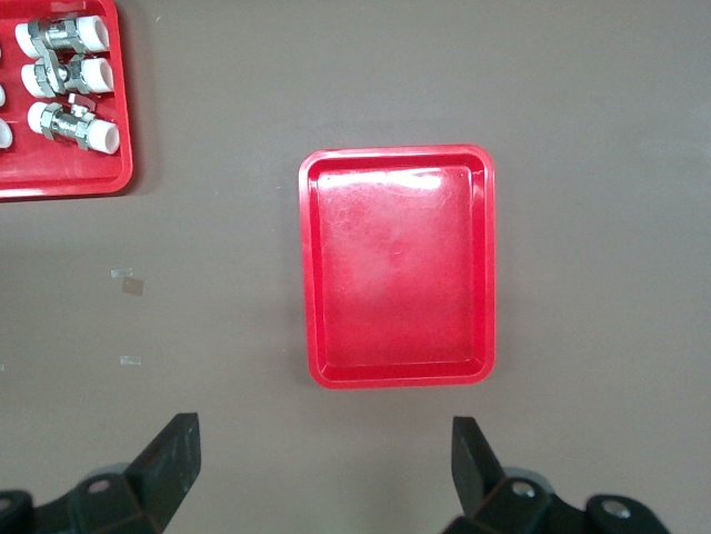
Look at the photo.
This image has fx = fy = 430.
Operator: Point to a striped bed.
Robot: The camera can't see the striped bed from here.
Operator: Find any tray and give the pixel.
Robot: (399, 268)
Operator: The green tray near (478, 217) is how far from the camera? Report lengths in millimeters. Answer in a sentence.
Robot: No green tray in view, so I can't say.
